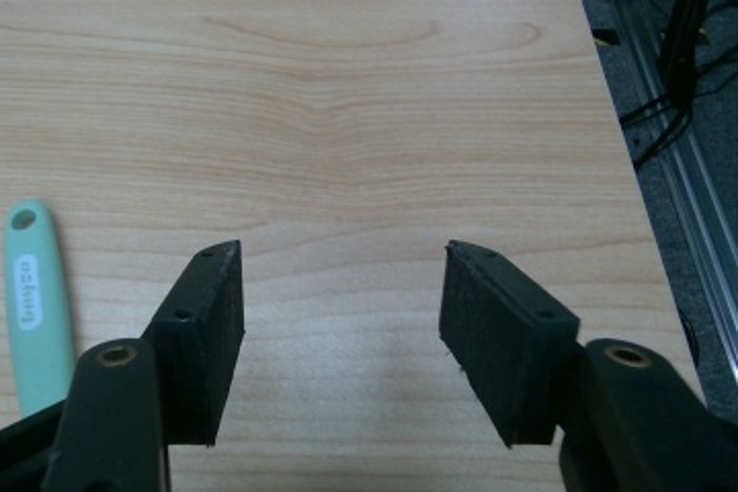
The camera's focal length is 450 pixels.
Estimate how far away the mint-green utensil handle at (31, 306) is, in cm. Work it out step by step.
Physical span ≈ 1.7 cm
Opposite edges: (6, 309), (67, 303)
Span in the image = √((67 - 6)² + (309 - 303)²) = 61 px
Depth = focal length · physical span / span in the image = 450 · 1.7 / 61 = 12.5 cm
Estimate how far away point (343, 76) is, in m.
0.17
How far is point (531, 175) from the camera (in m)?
0.16
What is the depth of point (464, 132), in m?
0.16
